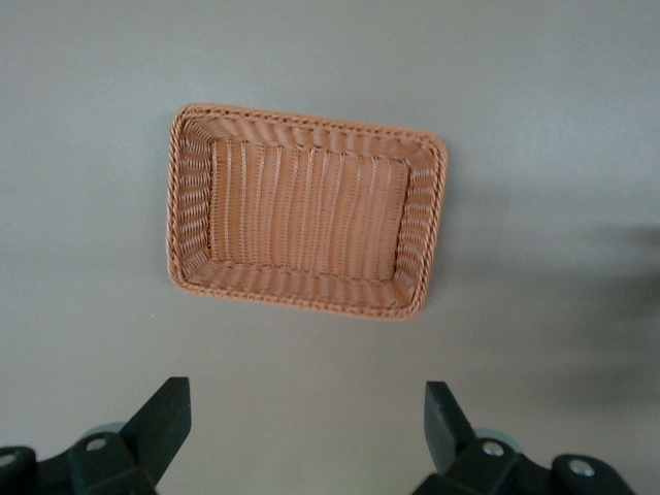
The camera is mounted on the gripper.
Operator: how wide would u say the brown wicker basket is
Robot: approx. 24.2cm
